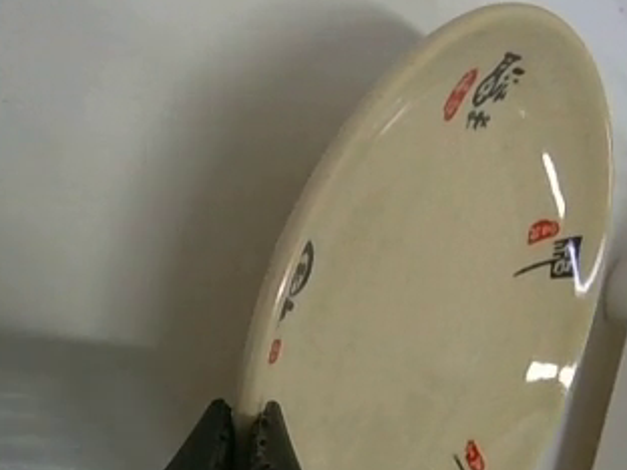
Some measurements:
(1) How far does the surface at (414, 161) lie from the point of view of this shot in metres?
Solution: Roughly 0.182 m from the viewpoint.
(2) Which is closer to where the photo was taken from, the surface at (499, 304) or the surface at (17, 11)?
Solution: The surface at (17, 11), by the look of it.
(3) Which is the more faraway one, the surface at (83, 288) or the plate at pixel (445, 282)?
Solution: The plate at pixel (445, 282) is the more distant one.
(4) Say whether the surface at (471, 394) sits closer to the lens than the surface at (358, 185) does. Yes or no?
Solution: No.
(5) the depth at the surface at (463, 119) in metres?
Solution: Around 0.187 m.
